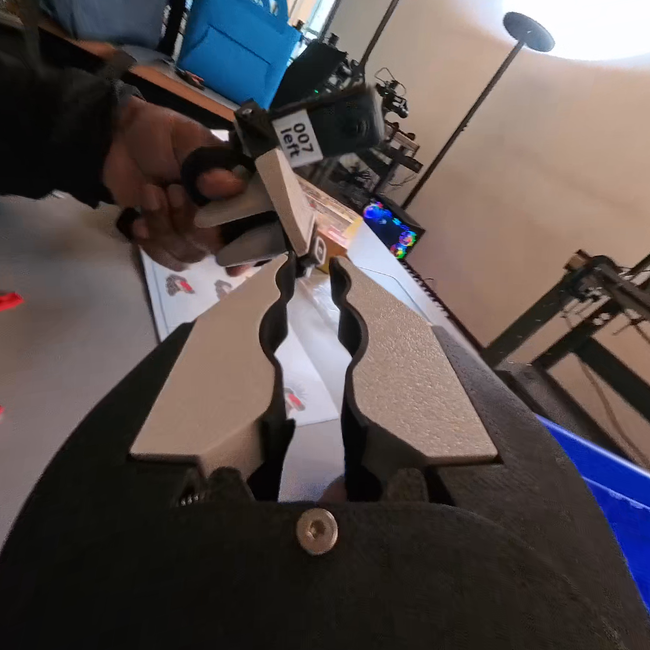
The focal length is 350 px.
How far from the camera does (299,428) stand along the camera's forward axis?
265mm

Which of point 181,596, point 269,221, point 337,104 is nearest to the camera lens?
point 181,596

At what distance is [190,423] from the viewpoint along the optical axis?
0.071m

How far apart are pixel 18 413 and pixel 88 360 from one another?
45mm

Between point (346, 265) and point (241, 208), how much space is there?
0.263ft

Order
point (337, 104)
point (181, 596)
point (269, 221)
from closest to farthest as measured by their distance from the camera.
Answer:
point (181, 596)
point (269, 221)
point (337, 104)

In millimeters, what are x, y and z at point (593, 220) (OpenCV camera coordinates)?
(1696, -670, 2203)

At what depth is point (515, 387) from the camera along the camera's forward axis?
1.746 metres

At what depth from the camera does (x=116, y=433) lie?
6.9 centimetres

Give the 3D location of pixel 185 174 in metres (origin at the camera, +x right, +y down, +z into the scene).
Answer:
(-0.076, -0.082, 0.182)

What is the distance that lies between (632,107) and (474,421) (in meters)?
3.036

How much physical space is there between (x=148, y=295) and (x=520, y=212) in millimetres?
2874

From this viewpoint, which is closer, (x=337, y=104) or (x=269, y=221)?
(x=269, y=221)

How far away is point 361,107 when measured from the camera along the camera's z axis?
23.9 cm

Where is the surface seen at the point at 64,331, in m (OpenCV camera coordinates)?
(-0.162, 0.003, 0.218)

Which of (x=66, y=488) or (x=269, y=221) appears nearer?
(x=66, y=488)

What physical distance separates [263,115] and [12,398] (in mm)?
195

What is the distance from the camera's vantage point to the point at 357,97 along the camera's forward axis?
234 mm

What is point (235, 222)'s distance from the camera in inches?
8.49

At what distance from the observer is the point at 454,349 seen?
0.298ft

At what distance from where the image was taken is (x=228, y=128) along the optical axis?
1035 millimetres

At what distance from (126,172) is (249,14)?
1.021m
